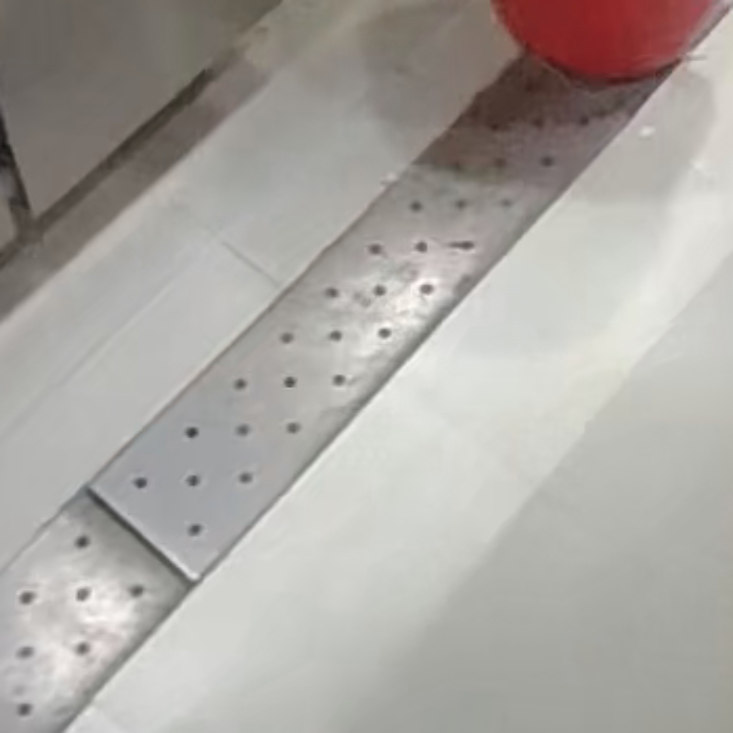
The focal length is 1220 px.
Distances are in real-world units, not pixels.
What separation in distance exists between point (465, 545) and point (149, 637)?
455 mm

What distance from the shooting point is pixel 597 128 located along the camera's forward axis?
1892 millimetres

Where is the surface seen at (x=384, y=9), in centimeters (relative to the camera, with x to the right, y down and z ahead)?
(2.8, -59.3, 201.3)

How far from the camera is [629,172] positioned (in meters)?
1.938

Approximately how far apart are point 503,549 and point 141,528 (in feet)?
1.648

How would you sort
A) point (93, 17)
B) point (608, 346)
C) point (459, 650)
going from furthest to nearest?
point (93, 17), point (608, 346), point (459, 650)

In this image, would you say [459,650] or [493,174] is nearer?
[459,650]

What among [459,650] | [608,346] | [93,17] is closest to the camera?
[459,650]

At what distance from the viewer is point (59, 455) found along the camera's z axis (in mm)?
1650

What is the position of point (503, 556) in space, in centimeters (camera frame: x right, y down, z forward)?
(18.9, 26.3, 170.8)

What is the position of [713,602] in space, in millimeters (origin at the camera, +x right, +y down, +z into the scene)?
(471, 321, 1688)

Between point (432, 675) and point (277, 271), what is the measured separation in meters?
0.612

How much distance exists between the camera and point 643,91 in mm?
1931

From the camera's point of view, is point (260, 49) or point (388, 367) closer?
point (388, 367)

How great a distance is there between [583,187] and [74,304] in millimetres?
811

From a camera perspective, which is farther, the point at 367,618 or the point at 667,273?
the point at 667,273

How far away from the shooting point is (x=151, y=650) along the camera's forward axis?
1.600 meters

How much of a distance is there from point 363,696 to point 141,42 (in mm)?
1375

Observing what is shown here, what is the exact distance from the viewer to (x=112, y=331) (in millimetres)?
1729

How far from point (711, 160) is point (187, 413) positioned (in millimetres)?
908

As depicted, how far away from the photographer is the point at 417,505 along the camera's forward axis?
5.695 feet

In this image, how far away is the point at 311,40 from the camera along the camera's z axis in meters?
1.971

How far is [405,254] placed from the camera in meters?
1.799
